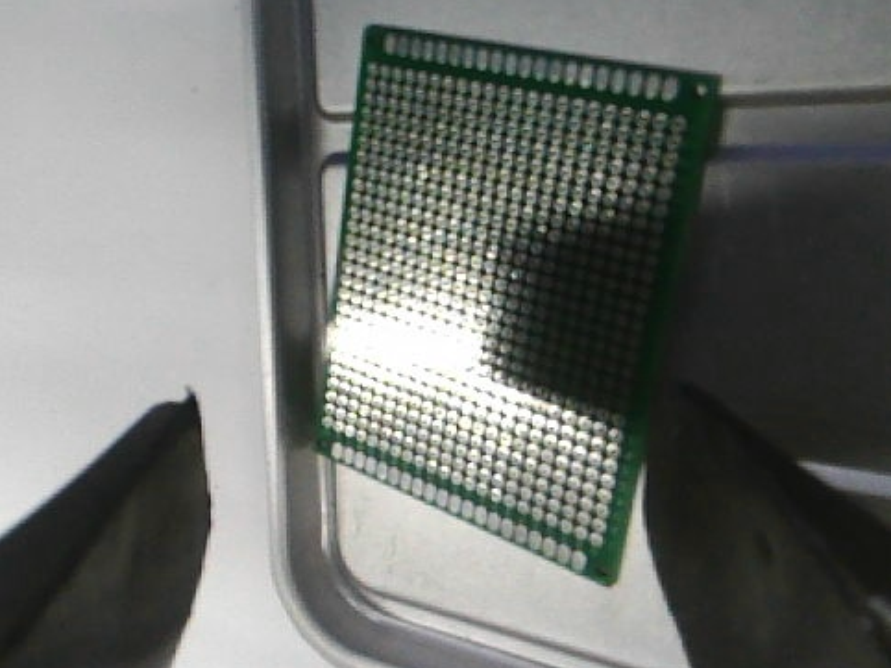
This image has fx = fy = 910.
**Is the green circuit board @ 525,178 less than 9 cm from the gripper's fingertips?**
yes

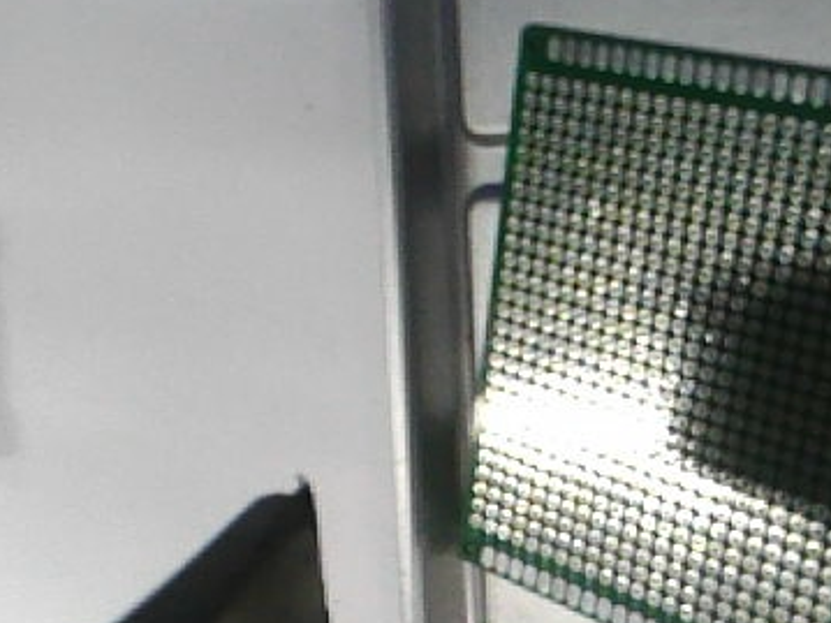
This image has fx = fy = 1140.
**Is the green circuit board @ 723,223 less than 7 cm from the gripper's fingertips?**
yes

